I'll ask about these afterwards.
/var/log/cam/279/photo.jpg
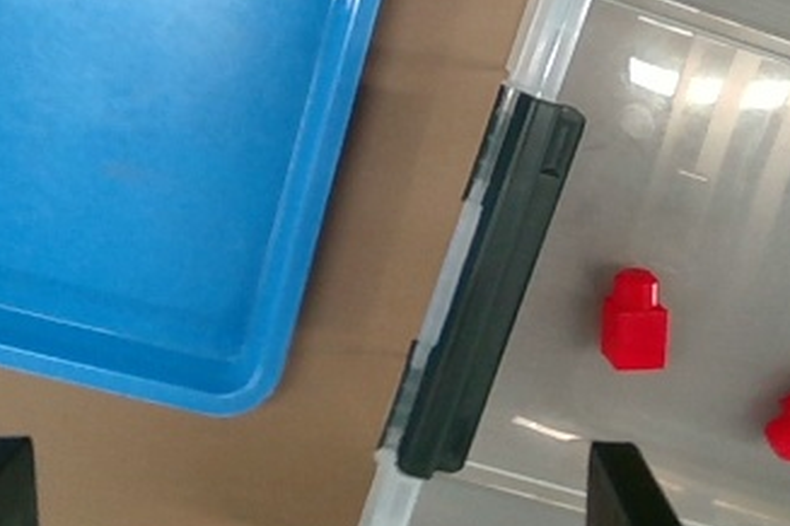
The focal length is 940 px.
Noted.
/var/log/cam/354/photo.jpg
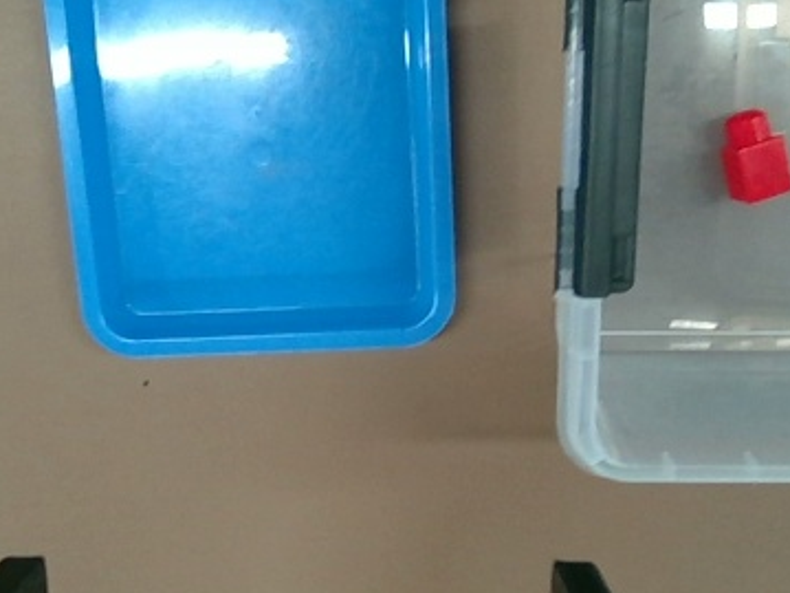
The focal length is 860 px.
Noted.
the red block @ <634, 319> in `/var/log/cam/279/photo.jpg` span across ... 4.1 centimetres
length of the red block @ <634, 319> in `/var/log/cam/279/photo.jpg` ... 6.0 centimetres
